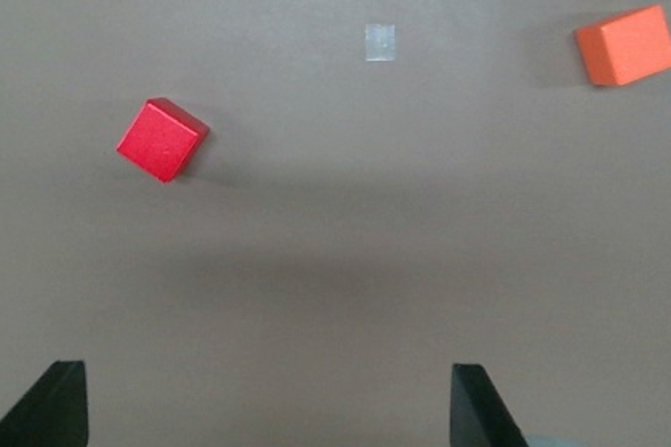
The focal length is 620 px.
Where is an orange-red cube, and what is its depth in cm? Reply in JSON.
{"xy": [625, 47], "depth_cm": 47.1}
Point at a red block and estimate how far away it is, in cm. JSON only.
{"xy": [162, 141], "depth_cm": 47.7}
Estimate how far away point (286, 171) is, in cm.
53.0
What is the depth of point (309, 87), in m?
0.52
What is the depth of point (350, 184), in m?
0.53
